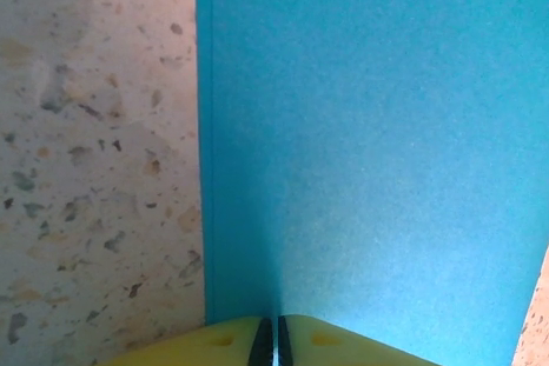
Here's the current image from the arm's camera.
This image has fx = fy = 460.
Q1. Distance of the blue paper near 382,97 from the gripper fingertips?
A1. approximately 0.052 metres

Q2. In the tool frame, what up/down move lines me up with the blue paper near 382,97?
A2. up: 0.045 metres

